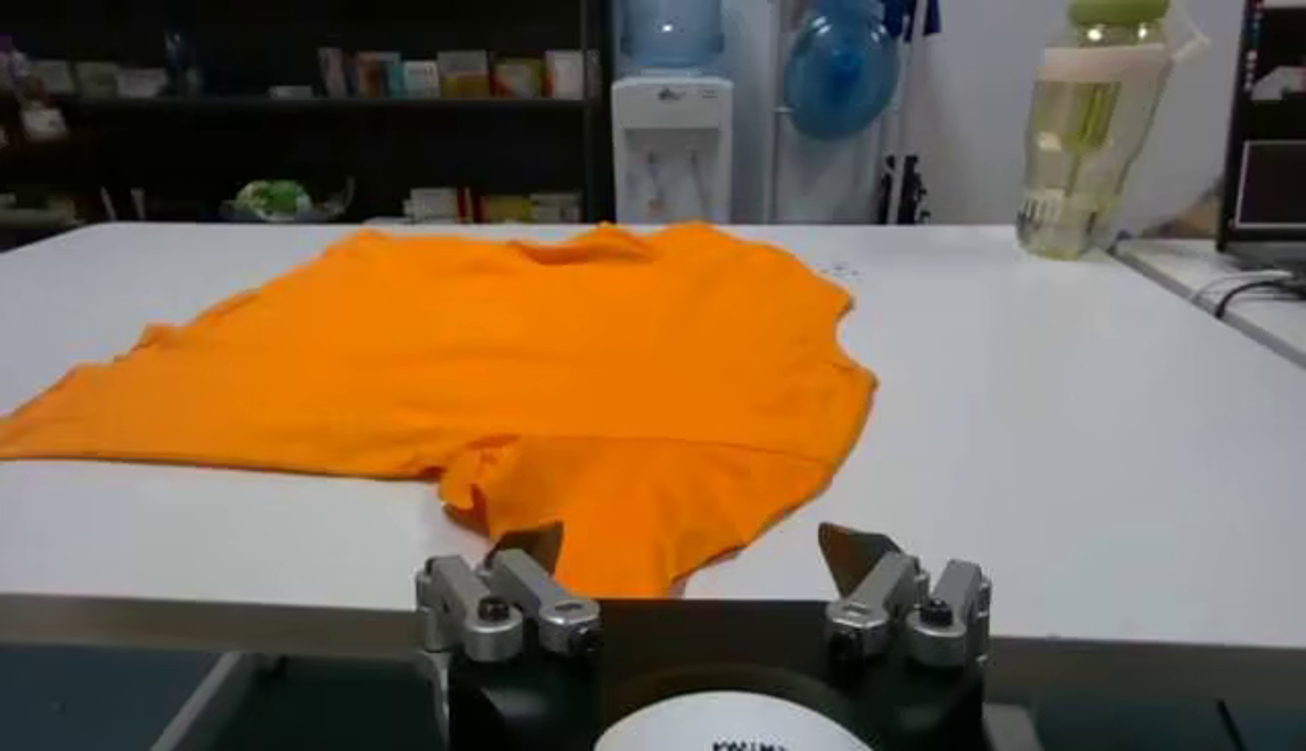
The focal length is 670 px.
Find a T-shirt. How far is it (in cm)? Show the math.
Pixel: (513, 376)
Edges: (17, 410), (870, 410)
Apparent span = 870 - 17 = 853 px
Physical span ≈ 54.2 cm
Distance = focal length * physical span / apparent span = 670 * 54.2 / 853 = 42.6 cm
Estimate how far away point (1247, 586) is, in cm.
28.3
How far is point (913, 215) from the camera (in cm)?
197.4
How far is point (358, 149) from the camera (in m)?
2.089
